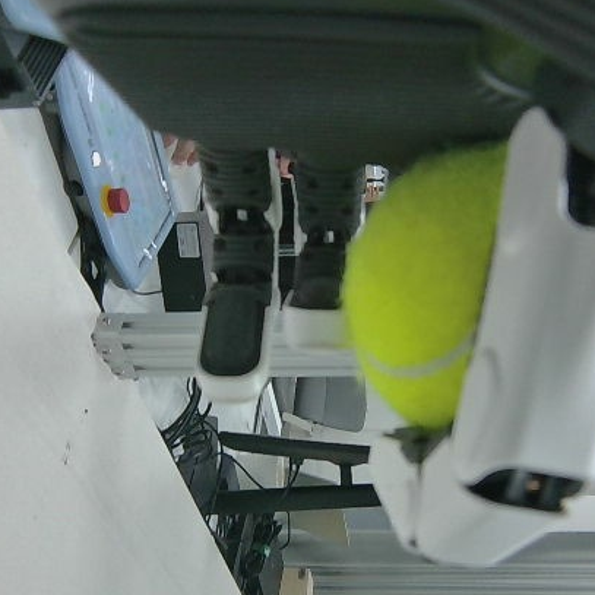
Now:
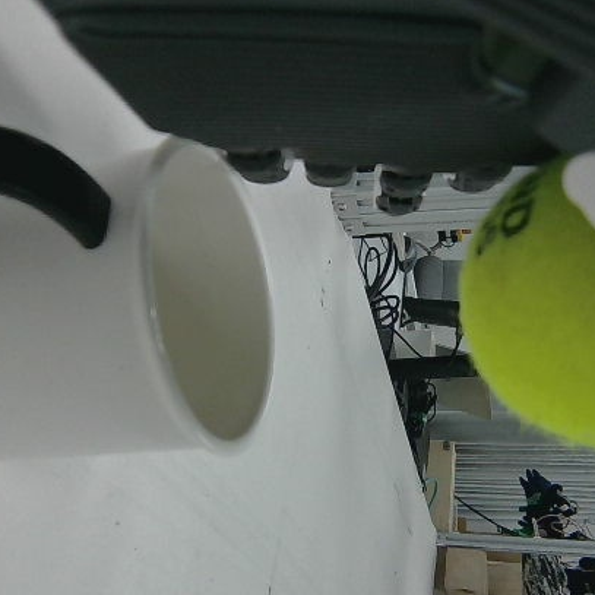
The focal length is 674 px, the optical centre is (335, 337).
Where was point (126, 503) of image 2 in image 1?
out of view
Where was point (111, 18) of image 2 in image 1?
on the gripper
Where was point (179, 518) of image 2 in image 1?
out of view
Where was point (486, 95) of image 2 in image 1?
on the gripper
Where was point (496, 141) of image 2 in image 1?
on the gripper
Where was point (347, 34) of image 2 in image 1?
on the gripper
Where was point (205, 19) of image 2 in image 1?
on the gripper
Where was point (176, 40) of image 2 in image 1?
on the gripper
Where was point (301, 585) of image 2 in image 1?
out of view
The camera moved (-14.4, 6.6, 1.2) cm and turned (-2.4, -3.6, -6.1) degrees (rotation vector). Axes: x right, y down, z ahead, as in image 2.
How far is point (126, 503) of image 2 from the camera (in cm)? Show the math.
Match in image 1: out of view, so can't triangulate
Depth by eye ~ 32.1 cm
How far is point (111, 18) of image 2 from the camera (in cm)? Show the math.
Match in image 1: it moves with the camera, so can't triangulate
Depth by eye ~ 7.9 cm
